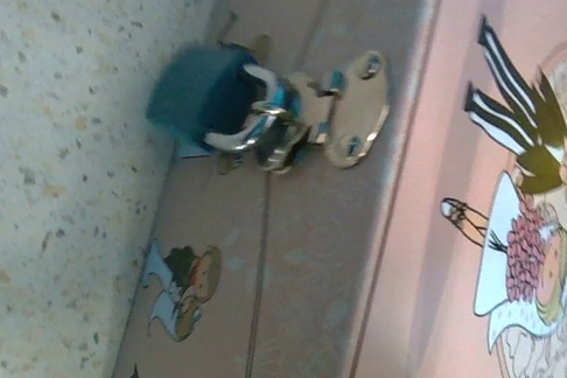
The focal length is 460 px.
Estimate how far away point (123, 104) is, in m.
0.128
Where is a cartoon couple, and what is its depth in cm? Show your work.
Position in the image: (529, 267)
Opposite edges: (494, 345), (551, 86)
Span in the image = sqrt((551 - 494)^2 + (345 - 86)^2) = 265 px
Actual span ≈ 7.3 cm
Distance = focal length * actual span / span in the image = 460 * 7.3 / 265 = 12.7 cm
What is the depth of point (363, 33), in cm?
9.1
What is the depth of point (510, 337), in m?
0.123
